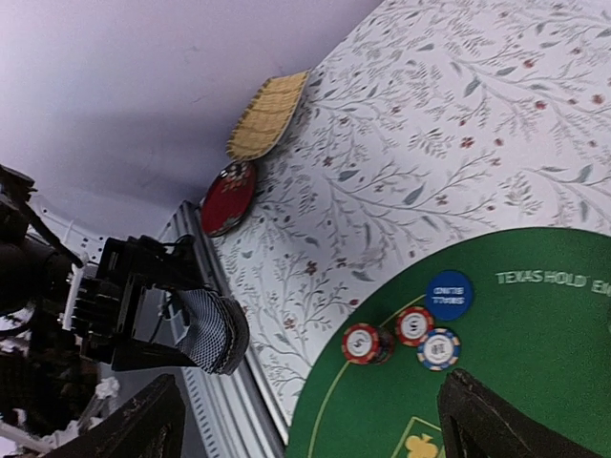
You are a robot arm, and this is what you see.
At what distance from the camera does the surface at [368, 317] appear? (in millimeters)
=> It's 337mm away.
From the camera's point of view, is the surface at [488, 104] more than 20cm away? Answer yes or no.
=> Yes
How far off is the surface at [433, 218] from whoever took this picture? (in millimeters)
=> Around 336mm.
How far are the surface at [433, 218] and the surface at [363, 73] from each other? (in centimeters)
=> About 30.7cm.
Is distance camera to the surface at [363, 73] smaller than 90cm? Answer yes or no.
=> Yes
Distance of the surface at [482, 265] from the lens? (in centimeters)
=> Its depth is about 28.1cm.
